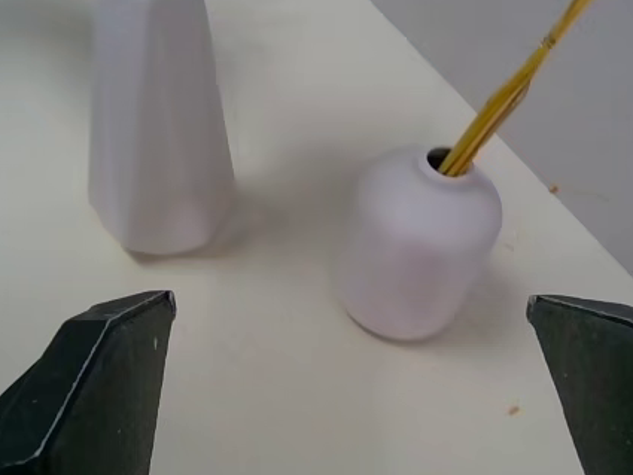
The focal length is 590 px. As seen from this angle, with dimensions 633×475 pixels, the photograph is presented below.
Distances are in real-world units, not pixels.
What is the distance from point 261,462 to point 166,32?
0.594 ft

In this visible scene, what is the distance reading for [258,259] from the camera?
320mm

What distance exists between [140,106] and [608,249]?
0.972 ft

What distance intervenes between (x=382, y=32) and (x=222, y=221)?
0.264m

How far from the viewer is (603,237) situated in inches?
15.06

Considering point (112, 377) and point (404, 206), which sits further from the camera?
point (404, 206)

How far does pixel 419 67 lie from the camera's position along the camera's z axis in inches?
18.81

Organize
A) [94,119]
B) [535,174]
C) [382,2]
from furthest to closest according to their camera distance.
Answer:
[382,2]
[535,174]
[94,119]

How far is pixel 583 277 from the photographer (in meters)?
0.355

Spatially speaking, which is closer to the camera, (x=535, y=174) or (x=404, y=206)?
(x=404, y=206)

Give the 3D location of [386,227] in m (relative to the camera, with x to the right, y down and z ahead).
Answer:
(0.030, -0.005, 0.254)

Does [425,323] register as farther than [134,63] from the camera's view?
Yes

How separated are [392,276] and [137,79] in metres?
0.137

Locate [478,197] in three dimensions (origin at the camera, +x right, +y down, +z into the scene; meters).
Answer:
(0.068, -0.017, 0.250)

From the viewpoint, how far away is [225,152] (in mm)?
291

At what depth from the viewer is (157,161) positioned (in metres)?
0.264

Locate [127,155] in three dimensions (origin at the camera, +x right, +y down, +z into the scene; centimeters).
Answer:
(-8.5, -3.7, 26.2)

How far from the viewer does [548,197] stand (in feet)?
1.310

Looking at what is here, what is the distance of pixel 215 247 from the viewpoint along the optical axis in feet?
1.051

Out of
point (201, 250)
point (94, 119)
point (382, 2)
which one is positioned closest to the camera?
point (94, 119)

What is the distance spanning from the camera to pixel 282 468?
24.9cm

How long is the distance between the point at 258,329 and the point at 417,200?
0.104m

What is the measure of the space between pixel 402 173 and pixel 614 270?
0.621 feet
